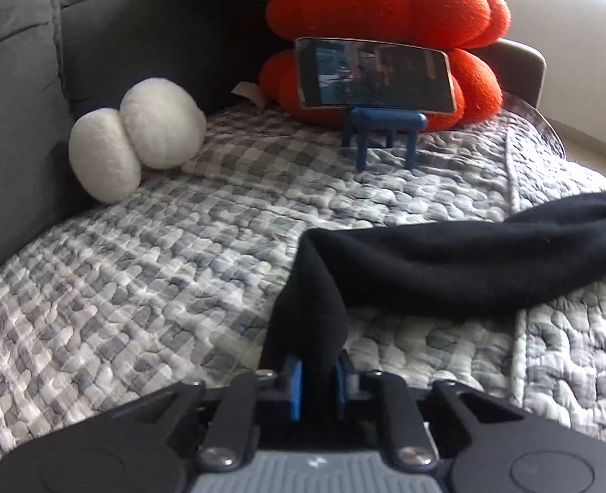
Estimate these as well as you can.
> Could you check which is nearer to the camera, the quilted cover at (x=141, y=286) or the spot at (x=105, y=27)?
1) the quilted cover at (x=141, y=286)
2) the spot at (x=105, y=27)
1)
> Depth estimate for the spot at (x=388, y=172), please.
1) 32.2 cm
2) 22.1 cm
1)
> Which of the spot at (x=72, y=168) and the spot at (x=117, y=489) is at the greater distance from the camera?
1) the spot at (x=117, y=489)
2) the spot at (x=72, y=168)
2)
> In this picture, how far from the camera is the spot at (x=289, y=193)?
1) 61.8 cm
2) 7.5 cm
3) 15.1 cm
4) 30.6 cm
4)
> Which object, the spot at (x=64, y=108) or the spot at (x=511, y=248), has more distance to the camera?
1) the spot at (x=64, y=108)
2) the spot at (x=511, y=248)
1)
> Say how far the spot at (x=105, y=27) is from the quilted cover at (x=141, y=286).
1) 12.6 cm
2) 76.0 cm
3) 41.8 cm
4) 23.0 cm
3)
